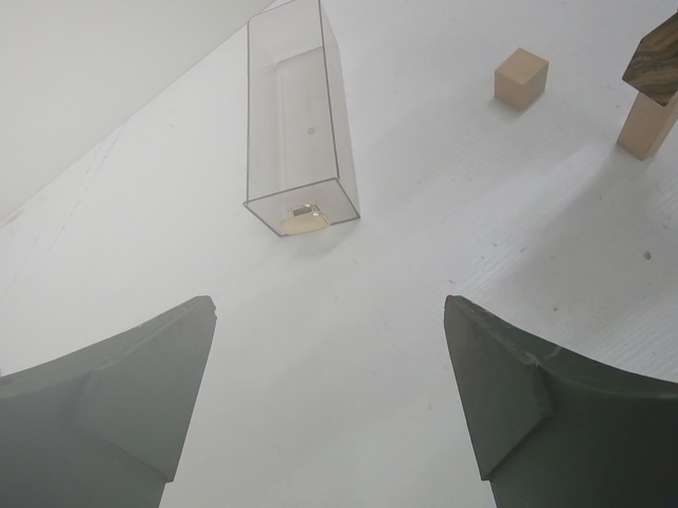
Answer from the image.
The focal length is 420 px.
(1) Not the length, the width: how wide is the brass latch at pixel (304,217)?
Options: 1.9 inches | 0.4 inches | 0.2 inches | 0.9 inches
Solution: 0.9 inches
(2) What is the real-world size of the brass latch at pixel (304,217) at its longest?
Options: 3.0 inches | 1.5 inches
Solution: 1.5 inches
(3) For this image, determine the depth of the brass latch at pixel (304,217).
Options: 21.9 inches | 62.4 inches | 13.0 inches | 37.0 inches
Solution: 13.0 inches
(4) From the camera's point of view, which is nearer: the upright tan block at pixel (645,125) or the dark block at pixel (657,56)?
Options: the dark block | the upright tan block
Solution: the dark block
